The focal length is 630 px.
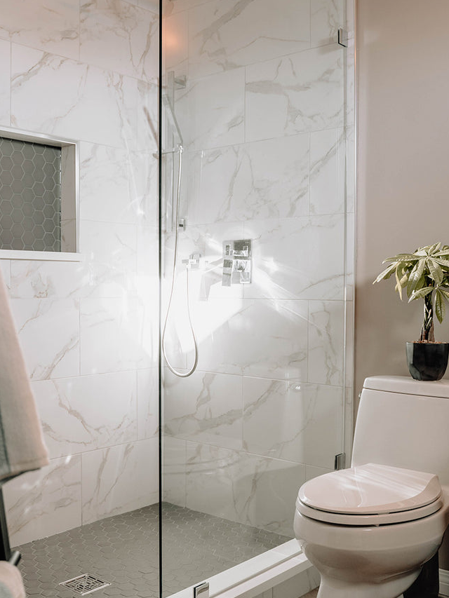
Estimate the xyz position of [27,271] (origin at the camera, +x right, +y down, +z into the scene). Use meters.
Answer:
(-0.84, -0.12, 2.65)

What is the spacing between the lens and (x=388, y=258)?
242 cm

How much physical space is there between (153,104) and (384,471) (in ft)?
7.10

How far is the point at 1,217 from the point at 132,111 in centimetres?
91

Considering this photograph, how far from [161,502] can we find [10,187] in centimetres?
155

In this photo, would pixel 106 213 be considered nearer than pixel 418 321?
No

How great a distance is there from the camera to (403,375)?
2.43m

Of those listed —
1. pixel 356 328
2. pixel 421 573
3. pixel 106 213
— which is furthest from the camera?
pixel 106 213

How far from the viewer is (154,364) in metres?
3.27

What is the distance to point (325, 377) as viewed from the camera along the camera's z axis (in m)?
2.47

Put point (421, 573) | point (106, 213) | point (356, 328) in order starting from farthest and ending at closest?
point (106, 213) > point (356, 328) > point (421, 573)

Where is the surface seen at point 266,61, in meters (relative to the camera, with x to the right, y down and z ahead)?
(0.15, -0.84, 2.24)

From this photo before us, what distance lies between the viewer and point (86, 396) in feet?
9.50

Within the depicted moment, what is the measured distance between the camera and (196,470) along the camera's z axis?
2.02m

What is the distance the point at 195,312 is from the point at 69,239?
1.10 metres

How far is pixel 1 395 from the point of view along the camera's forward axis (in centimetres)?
76

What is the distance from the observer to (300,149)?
7.76 ft

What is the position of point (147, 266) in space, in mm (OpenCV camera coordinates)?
(-394, -165, 3215)

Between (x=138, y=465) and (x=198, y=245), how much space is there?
1.52 metres

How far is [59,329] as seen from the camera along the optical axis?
2.78m

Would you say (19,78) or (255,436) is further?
(19,78)

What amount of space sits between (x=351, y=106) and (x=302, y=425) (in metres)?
1.30

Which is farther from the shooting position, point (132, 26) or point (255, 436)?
point (132, 26)
